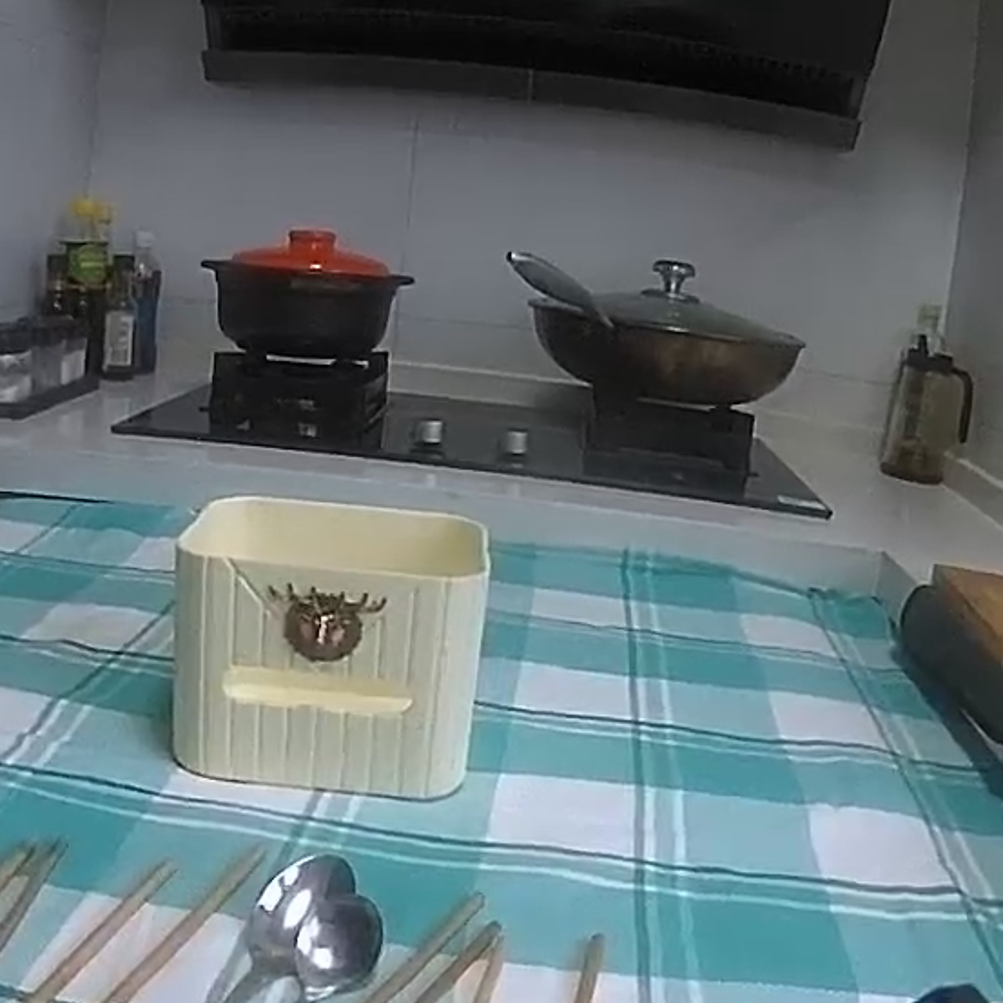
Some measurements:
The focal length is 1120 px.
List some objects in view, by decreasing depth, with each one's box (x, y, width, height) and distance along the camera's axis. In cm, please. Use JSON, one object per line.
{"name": "black pot with red lid", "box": [203, 229, 211, 132], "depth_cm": 116.6}
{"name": "cream plastic container", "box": [172, 497, 316, 301], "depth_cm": 54.4}

